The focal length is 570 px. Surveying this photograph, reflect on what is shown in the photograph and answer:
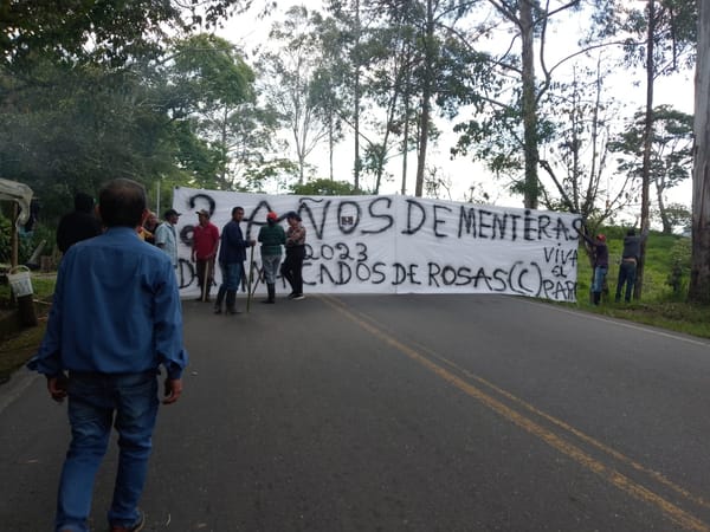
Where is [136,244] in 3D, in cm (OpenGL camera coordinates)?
(-97, 10, -256)

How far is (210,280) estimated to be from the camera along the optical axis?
1120 centimetres

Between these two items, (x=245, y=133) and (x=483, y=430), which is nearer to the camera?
(x=483, y=430)

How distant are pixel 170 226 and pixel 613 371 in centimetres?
703

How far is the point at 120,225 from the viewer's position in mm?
2596

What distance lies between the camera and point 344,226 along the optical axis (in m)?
12.4

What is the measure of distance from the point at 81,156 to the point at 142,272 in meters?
20.2

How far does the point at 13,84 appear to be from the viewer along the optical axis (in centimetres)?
1741

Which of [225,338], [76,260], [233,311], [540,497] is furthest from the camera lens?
[233,311]

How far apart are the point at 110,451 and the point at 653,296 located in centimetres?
1534

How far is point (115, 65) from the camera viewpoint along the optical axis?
9617 millimetres

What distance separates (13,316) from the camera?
8.09 meters

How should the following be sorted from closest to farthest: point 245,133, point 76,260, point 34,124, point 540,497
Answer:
point 76,260 < point 540,497 < point 34,124 < point 245,133

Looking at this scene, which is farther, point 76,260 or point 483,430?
point 483,430

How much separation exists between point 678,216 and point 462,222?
37684 mm

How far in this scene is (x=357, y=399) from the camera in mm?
4727

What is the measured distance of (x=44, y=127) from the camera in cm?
1956

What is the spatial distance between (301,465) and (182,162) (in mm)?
31666

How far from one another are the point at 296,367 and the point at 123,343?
3.37m

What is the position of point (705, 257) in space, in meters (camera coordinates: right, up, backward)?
(7.20, 0.18, -11.78)

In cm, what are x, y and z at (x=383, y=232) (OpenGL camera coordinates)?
(64, 74, -1264)

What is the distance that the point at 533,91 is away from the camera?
15445 mm
